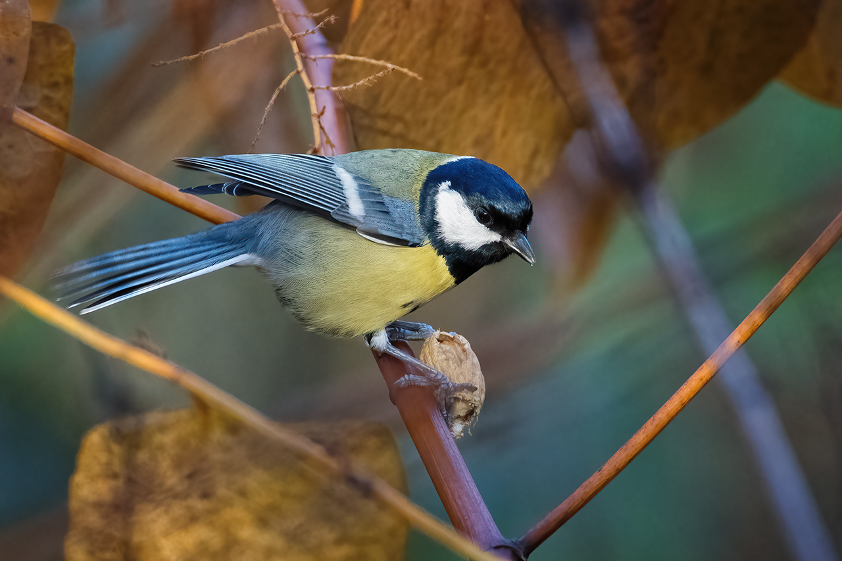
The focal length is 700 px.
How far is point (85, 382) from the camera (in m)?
0.171
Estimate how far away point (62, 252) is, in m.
0.178
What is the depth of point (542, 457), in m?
0.198
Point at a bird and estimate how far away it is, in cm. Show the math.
Location: (334, 239)
Edge pixels: (58, 273), (529, 219)
Span in the image = √((529 - 58)² + (273 - 219)²) = 474 px
True span ≈ 12.6 cm
Distance from the camera = focal length · true span / span in the image = 700 · 12.6 / 474 = 18.6 cm
